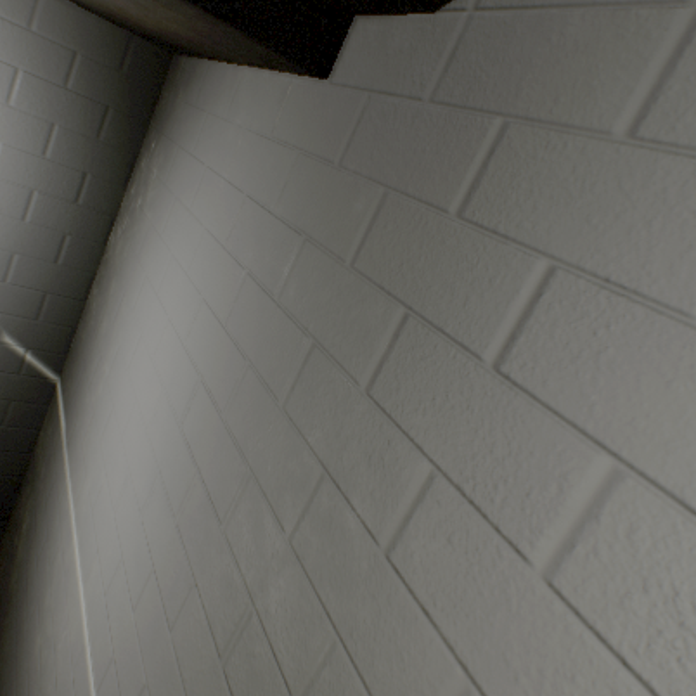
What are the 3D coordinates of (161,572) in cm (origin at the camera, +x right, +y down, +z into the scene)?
(-50, 59, 147)

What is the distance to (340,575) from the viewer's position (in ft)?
3.13

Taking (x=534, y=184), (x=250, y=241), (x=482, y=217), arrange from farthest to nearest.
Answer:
(x=250, y=241) → (x=482, y=217) → (x=534, y=184)

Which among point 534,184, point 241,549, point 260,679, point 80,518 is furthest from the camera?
point 80,518

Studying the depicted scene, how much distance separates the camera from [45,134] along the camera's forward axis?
236 centimetres

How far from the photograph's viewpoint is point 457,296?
0.87m

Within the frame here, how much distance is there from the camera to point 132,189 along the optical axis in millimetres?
2565

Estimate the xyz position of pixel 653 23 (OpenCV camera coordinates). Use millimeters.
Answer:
(377, -407, 707)

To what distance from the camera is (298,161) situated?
133 cm

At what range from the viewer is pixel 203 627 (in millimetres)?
1255

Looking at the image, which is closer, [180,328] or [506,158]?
[506,158]

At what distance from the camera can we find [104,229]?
106 inches

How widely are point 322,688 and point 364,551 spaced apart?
232mm

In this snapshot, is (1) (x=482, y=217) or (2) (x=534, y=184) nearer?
(2) (x=534, y=184)

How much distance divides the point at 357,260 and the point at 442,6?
0.50m

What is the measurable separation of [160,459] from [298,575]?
764 millimetres

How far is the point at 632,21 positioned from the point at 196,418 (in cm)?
125

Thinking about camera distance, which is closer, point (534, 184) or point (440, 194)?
point (534, 184)

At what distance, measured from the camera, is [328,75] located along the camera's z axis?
1.29 m

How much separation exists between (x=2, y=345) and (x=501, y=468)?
2808mm

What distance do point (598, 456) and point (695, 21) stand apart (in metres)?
0.52

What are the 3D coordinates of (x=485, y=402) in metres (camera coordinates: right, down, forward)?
(0.18, 0.07, 0.80)

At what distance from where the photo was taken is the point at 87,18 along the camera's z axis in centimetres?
223
